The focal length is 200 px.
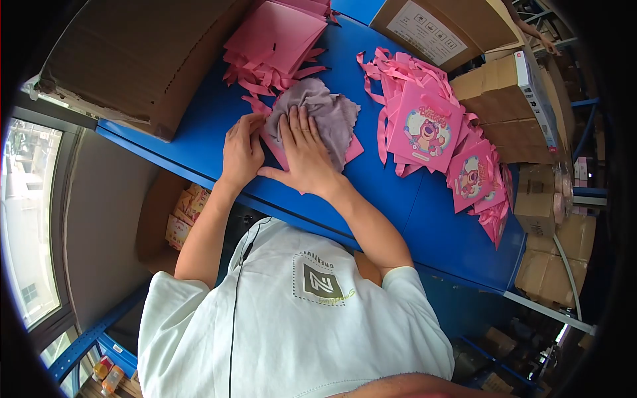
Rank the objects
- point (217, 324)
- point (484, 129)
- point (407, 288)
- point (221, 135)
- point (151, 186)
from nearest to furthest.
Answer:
point (217, 324)
point (407, 288)
point (221, 135)
point (484, 129)
point (151, 186)

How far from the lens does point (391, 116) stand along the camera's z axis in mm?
391

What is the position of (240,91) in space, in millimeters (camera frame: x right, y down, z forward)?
(-155, -239, 374)

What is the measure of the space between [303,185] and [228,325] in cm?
25.8

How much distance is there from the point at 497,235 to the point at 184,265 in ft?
2.999

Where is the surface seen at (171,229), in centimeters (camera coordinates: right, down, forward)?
(-99.0, 19.1, 118.0)

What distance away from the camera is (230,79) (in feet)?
1.207

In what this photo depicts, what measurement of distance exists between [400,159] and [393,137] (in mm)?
53

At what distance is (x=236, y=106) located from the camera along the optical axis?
0.372 m

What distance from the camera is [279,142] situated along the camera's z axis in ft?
1.228

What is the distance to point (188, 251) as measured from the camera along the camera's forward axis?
30.3 cm

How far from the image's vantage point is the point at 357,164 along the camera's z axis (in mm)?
433

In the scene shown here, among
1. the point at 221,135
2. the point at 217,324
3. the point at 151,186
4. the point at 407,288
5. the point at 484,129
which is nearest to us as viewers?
the point at 217,324

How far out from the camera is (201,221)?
1.062ft

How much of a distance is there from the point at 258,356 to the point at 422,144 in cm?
47.6

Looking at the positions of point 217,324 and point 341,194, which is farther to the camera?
point 341,194

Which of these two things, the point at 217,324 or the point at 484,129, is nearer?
the point at 217,324

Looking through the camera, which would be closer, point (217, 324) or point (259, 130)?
point (217, 324)

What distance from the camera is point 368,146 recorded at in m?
0.432

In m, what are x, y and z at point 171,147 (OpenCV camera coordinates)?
(-0.305, -0.120, 0.353)

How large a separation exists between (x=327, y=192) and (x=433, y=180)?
30.0 cm

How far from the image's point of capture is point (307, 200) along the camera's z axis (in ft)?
1.271

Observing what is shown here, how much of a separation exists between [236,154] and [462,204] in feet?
1.918
